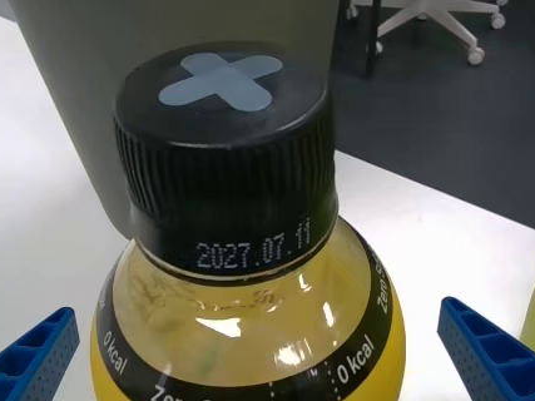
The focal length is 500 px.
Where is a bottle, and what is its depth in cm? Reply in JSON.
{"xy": [253, 369], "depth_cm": 7.4}
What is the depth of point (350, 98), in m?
1.857
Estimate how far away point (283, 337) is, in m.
0.075
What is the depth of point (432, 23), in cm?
237.7
